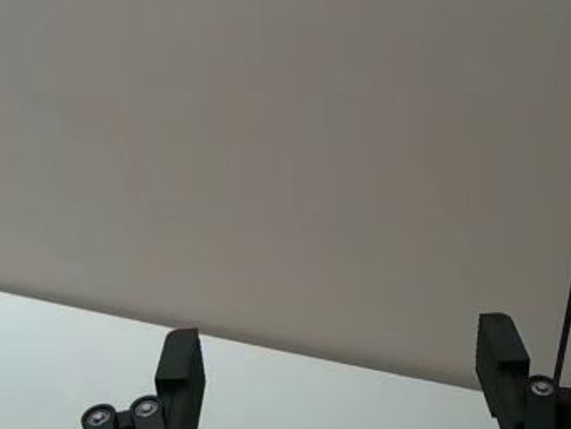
Question: At what distance from the camera does the point at (374, 232) appear?
Answer: 18.8 inches.

Question: Distance of the point at (451, 136) from camera < 10 inches? True or false?
Answer: False.

Question: the depth at the point at (331, 40)?
Answer: 17.4 inches.

